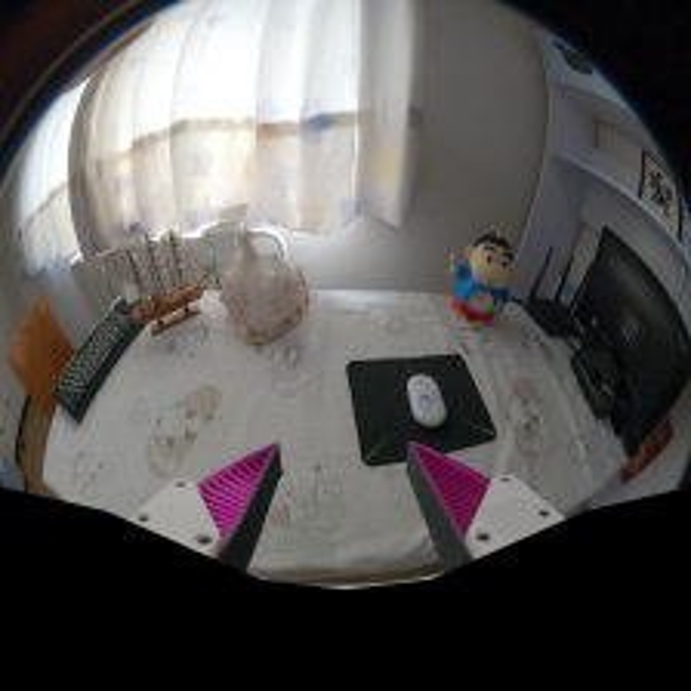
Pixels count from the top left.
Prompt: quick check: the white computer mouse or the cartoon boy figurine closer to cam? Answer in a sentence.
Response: Comparing the white computer mouse and the cartoon boy figurine, the smaller distance from the camera belongs to the white computer mouse.

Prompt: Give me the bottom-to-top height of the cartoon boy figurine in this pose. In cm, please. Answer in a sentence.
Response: In this pose, the height of the cartoon boy figurine is 21.1 cm.

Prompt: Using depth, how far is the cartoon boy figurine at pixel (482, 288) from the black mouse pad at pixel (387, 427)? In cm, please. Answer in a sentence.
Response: The segment joining the cartoon boy figurine at pixel (482, 288) and the black mouse pad at pixel (387, 427) has a length of 38.6 cm.

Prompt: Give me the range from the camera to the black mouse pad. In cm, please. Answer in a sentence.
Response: The estimated depth of the black mouse pad from the camera is 41.8 cm.

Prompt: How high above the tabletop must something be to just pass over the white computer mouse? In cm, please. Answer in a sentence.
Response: The top of the white computer mouse is 2.9 cm above the tabletop.

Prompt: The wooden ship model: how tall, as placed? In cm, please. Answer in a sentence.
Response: In this pose, the height of the wooden ship model is 18.2 cm.

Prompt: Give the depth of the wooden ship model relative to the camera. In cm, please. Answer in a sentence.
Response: The camera sees the wooden ship model at a depth of 48.3 cm.

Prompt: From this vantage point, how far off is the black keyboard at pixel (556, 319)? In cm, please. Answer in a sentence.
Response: From the viewpoint of this photo, the black keyboard at pixel (556, 319) is 64.5 cm away.

